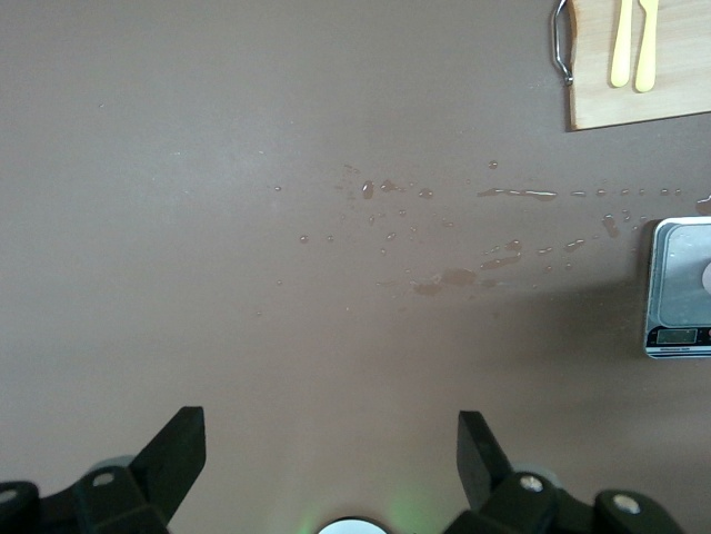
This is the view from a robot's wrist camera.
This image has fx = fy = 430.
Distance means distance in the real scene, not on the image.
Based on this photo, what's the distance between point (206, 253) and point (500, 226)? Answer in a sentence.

A straight line from point (206, 253) to point (500, 226) would be 42.5 cm long.

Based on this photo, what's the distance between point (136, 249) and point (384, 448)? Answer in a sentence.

A straight line from point (136, 249) to point (384, 448) would be 48.9 cm long.

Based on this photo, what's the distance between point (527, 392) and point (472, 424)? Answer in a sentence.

A straight line from point (527, 392) to point (472, 424) would be 58.0 cm long.

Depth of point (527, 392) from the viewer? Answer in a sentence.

By my estimate, point (527, 392) is 65.8 cm from the camera.

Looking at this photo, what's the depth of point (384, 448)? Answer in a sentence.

The camera is separated from point (384, 448) by 68.6 cm.

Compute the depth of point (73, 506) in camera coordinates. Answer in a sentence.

Point (73, 506) is at a depth of 10.4 cm.

